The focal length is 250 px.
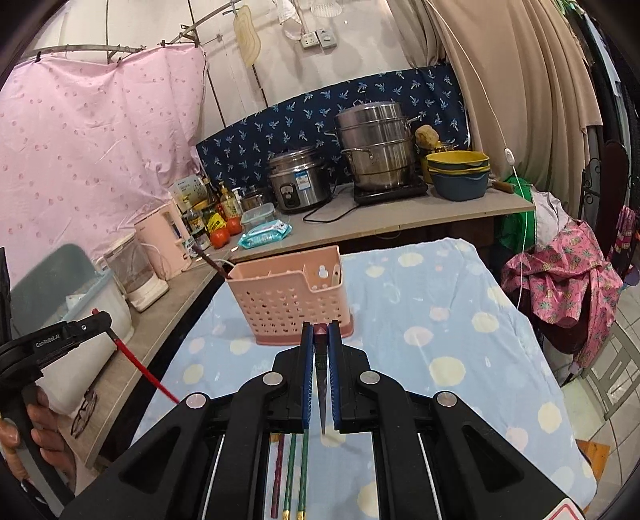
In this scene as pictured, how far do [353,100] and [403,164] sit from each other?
1.560 feet

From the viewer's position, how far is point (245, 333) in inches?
19.01

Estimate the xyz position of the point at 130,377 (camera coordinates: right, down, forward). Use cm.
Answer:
(-40.6, 22.9, 37.1)

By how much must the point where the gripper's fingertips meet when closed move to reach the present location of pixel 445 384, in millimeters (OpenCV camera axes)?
(167, 120, 152)

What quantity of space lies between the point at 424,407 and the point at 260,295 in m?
0.346

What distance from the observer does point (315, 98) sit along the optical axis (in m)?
0.991

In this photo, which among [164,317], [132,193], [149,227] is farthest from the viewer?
[132,193]

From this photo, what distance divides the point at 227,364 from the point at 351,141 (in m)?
0.793

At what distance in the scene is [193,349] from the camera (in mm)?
472

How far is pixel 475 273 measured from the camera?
17.89 inches

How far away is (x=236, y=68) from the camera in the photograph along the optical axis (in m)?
1.005

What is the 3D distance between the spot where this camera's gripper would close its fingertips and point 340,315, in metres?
0.279

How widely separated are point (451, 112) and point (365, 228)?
2.487 feet

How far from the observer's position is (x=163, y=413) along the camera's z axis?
1.090 feet

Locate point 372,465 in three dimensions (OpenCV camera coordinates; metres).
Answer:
(0.059, 0.230, 0.220)

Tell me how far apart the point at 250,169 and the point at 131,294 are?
92.2 cm

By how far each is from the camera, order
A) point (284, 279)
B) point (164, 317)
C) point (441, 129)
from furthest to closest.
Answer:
point (441, 129) → point (164, 317) → point (284, 279)

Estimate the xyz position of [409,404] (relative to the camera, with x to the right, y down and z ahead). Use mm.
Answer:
(26, 40, 62)

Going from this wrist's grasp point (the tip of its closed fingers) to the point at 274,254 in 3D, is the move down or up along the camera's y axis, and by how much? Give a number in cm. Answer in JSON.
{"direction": "up", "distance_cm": 8.4}

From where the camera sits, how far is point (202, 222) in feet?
3.524

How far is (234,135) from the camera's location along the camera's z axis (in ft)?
3.749

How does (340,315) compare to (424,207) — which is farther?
(424,207)

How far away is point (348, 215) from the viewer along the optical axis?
85.8 centimetres

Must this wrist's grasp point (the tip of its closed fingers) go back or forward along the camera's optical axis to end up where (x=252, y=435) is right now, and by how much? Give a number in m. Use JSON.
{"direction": "back", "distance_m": 0.080}

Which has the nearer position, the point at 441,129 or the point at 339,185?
the point at 441,129

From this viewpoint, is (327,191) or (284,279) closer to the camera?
(284,279)

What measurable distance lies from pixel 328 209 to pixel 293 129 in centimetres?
50.3
